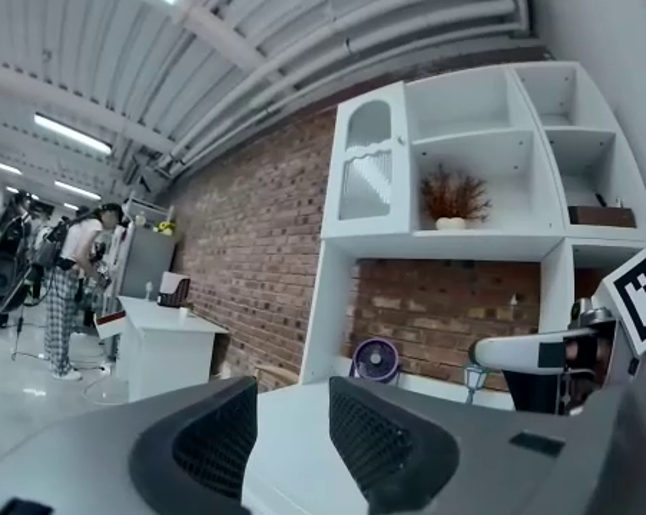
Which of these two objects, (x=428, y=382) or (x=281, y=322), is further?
(x=281, y=322)

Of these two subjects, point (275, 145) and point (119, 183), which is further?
point (119, 183)

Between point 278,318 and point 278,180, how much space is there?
3.148 ft

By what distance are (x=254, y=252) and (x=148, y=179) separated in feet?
9.454

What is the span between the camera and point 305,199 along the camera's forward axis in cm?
129.6

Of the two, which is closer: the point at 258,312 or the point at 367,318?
the point at 367,318

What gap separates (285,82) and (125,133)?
92.28 inches

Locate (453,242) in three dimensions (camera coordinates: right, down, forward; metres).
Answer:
(0.377, -0.046, 0.592)

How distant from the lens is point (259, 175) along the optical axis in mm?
1648

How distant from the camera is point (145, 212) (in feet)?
7.578

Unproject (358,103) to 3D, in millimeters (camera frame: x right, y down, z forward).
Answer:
(165, -648, 821)

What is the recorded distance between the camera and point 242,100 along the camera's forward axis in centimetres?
160.7

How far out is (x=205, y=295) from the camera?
1.642 m

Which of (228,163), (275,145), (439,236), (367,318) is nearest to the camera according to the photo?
(439,236)

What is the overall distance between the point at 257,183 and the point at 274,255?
69.9cm

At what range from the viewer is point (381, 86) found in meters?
1.215

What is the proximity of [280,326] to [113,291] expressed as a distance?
6.900ft

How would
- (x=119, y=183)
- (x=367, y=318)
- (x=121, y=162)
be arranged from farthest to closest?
(x=119, y=183)
(x=121, y=162)
(x=367, y=318)

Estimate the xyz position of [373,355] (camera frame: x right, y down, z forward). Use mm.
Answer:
(175, 327, 688)

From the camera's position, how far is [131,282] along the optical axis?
1754mm

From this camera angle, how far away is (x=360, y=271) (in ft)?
3.238

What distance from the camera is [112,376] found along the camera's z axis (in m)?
1.223

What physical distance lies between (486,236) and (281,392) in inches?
27.95
